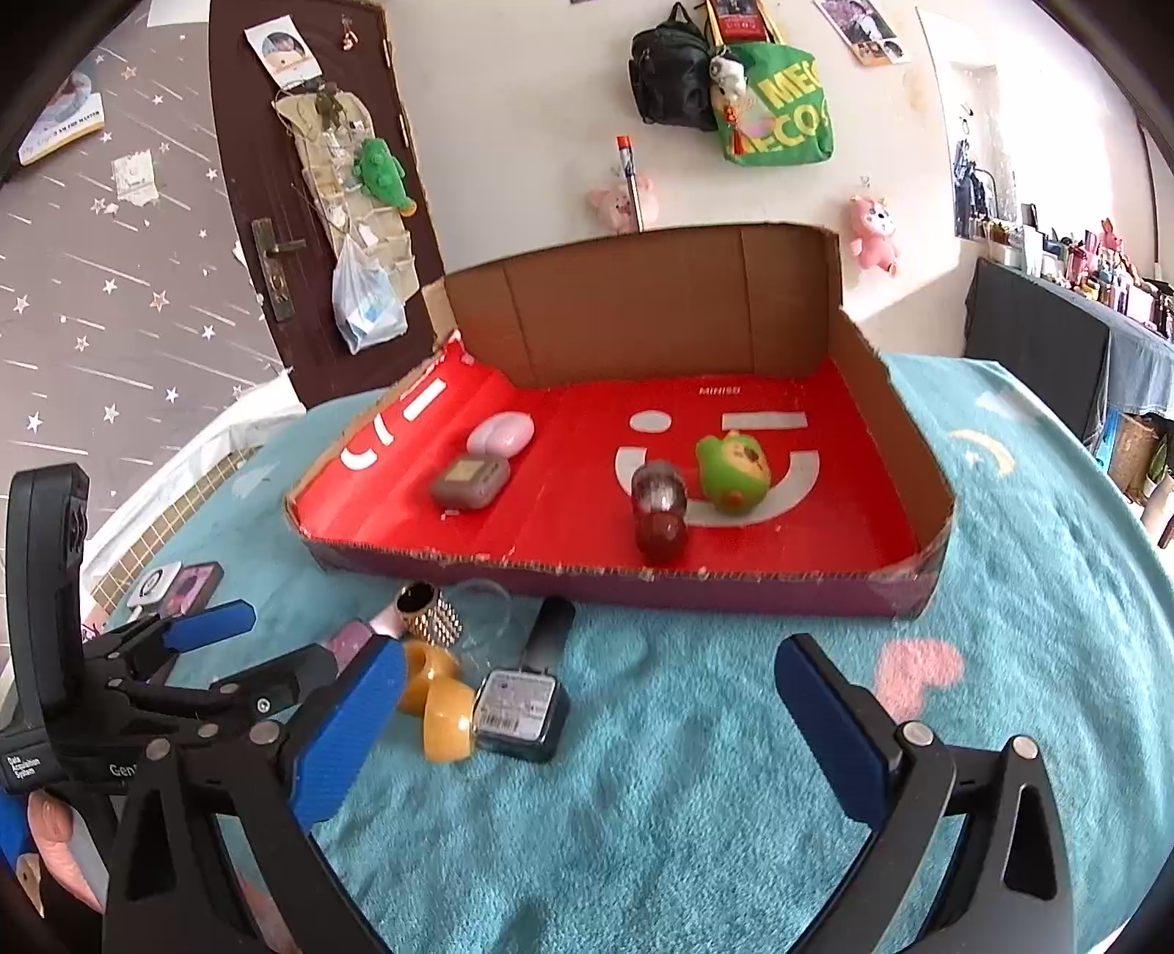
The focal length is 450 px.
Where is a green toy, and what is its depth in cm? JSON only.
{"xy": [733, 470], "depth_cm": 22.5}
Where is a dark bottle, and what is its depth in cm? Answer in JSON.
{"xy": [522, 707], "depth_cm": 16.2}
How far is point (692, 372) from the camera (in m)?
0.386
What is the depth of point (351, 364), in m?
1.019
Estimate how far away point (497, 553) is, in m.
0.257
